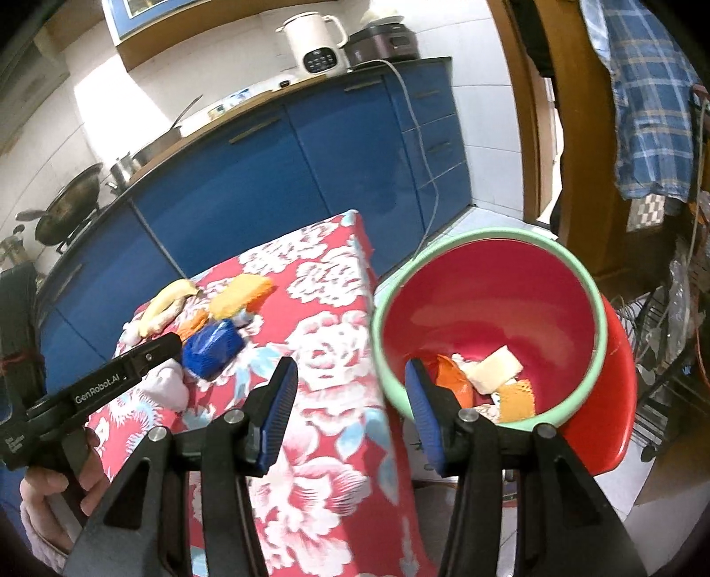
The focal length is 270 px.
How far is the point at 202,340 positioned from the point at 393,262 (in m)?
0.893

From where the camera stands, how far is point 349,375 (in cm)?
21.8

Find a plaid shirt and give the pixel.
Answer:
[643, 111]

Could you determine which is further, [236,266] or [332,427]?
[236,266]

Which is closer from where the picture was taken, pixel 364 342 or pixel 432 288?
pixel 364 342

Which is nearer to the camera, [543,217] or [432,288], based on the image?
[432,288]

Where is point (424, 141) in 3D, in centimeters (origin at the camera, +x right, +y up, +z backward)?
(27.4, 58.7, -90.7)

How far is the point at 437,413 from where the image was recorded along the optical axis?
8.0 cm

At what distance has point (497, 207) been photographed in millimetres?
1152

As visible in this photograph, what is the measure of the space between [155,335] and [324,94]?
73.9cm

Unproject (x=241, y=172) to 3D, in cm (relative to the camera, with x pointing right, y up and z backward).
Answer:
(-28.7, 31.5, -61.3)

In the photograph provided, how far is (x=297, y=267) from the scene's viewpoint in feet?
1.190

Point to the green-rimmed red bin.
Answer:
(595, 289)

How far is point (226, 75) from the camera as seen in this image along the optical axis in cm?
78.3

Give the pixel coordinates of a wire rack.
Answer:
(652,386)

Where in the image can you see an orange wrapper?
(452, 381)

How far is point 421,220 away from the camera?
1074mm

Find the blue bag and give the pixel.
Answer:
(213, 349)

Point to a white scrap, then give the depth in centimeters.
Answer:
(493, 373), 37.6 centimeters

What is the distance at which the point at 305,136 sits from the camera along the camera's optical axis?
2.177 ft

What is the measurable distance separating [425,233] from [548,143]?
0.736 metres

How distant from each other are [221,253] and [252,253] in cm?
28.6

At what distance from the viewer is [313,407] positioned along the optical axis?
206mm
